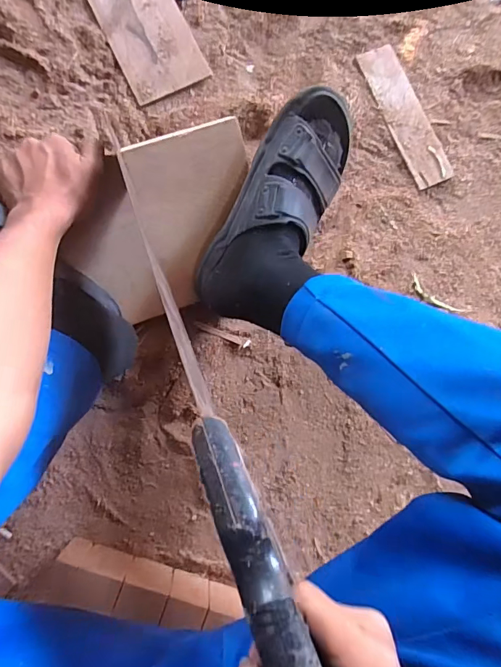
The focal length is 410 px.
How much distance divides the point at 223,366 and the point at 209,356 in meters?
0.023

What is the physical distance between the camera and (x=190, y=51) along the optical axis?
1.968ft

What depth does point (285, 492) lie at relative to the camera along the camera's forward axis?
1.772 ft

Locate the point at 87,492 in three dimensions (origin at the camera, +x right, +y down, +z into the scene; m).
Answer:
(-0.203, 0.198, 0.516)

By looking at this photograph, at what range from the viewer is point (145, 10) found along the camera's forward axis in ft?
1.956

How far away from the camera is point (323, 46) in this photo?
63.7cm

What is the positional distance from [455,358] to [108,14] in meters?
0.658

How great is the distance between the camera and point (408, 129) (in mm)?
629

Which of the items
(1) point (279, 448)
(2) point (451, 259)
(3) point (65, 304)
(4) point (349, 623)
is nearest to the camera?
(4) point (349, 623)

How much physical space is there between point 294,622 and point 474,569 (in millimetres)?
157

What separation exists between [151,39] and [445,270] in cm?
54.1

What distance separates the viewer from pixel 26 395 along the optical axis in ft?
0.820

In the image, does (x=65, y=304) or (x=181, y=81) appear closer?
(x=65, y=304)

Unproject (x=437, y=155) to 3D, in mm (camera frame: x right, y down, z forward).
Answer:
(283, -269, 626)

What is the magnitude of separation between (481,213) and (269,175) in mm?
381

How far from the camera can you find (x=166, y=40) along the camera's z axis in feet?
1.955

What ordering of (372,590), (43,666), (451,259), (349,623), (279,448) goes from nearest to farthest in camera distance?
(349,623), (43,666), (372,590), (279,448), (451,259)

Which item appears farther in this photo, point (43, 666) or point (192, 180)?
point (192, 180)

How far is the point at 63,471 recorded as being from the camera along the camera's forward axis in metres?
0.515

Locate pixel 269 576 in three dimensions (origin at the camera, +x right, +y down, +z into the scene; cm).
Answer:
(1.0, 12.0, 20.3)

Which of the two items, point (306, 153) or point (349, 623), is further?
point (306, 153)

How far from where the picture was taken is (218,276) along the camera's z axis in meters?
0.467

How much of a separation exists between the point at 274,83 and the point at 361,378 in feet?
1.621
